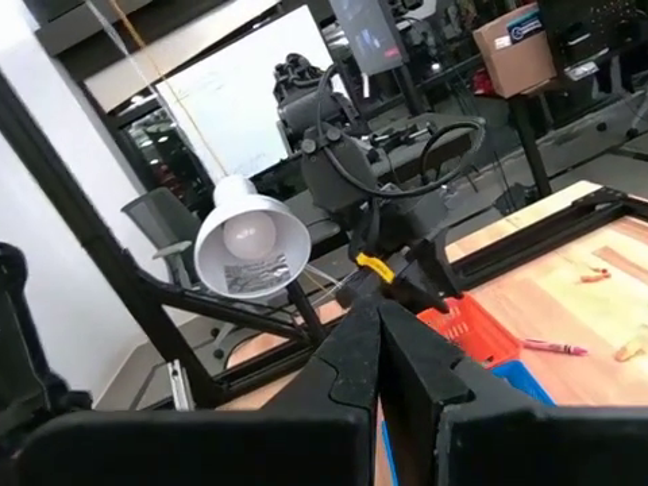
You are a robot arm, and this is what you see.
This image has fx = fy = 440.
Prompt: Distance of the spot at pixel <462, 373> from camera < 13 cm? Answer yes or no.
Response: Yes

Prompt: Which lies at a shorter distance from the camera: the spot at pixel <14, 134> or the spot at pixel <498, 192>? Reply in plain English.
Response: The nearer one is the spot at pixel <14, 134>.

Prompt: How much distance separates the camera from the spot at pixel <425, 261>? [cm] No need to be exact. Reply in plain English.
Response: I'd say 46 cm.

